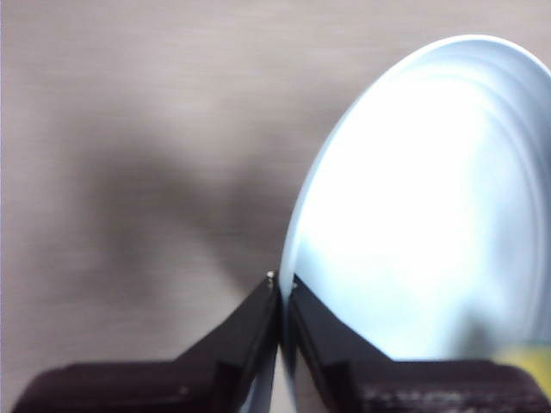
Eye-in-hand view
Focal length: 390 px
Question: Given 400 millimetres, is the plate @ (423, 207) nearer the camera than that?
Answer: Yes

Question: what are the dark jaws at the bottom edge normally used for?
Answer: They're used for gripping and holding objects.

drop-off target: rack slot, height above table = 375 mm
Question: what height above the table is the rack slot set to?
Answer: The rack slot is set to 375 mm above the table.

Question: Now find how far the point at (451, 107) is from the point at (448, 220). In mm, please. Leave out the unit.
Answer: 52

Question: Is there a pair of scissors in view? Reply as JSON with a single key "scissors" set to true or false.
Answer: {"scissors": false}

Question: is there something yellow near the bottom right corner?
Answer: Yes, there is.

